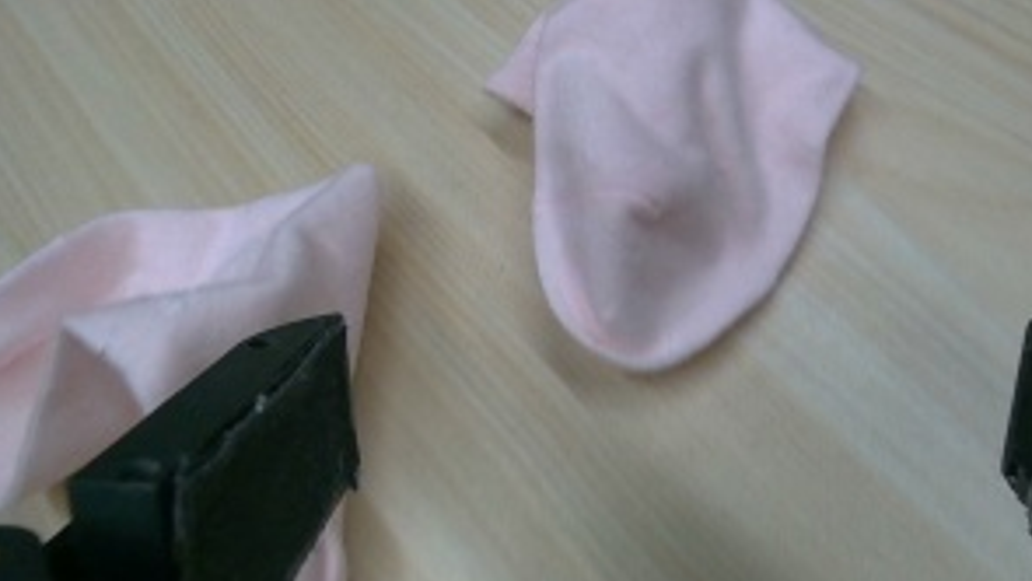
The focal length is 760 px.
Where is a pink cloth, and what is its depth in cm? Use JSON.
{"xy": [676, 82], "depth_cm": 16.3}
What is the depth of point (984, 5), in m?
0.200
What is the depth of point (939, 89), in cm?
19.1
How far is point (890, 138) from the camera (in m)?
0.186
